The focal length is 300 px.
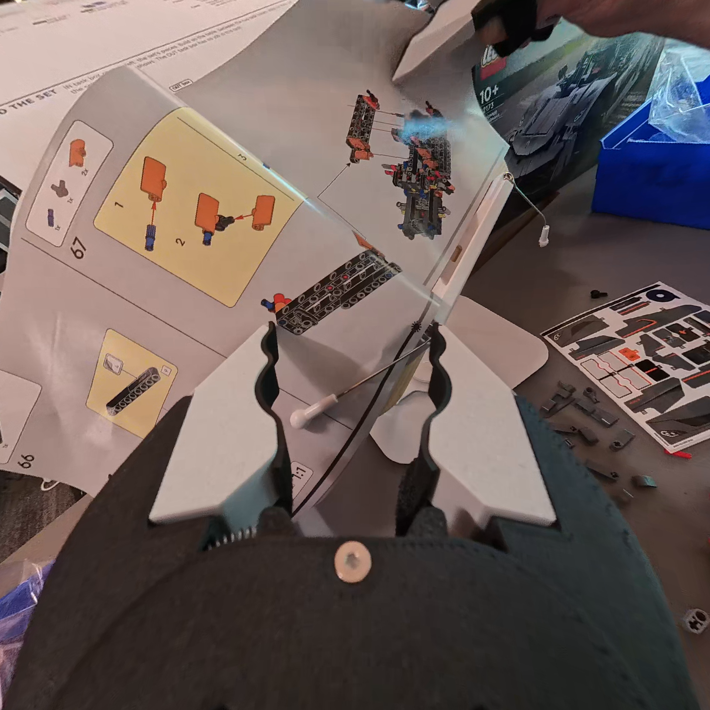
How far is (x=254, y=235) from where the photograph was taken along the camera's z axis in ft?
0.47

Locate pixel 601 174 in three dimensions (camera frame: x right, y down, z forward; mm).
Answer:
(346, -254, 419)

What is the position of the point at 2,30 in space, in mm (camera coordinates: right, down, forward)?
(-221, -204, 187)

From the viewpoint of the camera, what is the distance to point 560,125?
17.52 inches

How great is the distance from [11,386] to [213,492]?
173mm

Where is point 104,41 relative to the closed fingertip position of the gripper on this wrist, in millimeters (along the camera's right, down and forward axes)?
(-161, -186, 39)

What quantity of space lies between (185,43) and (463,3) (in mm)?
191

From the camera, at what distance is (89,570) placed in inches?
2.03

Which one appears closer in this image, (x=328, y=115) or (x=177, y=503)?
(x=177, y=503)

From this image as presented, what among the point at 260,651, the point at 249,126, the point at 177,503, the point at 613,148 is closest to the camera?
the point at 260,651

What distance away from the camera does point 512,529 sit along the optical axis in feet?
0.19

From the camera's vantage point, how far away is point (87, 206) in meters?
0.13

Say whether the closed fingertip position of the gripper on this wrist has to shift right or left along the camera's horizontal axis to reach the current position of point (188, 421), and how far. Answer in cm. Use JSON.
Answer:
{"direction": "left", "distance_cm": 4.5}

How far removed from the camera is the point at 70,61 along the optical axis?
0.17 metres

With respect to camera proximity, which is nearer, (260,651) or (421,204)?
(260,651)

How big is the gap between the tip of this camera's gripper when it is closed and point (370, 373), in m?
0.03

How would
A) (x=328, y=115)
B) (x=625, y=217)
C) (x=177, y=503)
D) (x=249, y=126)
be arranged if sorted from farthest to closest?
(x=625, y=217) > (x=328, y=115) > (x=249, y=126) > (x=177, y=503)

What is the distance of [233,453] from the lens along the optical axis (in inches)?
2.83

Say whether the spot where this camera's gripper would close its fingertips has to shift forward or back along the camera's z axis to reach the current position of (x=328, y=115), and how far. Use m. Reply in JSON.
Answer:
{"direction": "forward", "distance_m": 0.060}

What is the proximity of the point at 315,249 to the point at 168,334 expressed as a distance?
84 millimetres

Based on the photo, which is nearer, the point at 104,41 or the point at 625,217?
the point at 104,41

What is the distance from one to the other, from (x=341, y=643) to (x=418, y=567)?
0.049ft

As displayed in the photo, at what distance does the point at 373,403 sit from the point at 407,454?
0.18 metres

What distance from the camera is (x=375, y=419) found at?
0.16 m

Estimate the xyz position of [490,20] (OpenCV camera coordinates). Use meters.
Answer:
(0.097, -0.240, 0.213)

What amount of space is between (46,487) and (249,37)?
2269 millimetres

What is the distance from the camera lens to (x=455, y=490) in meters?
0.07
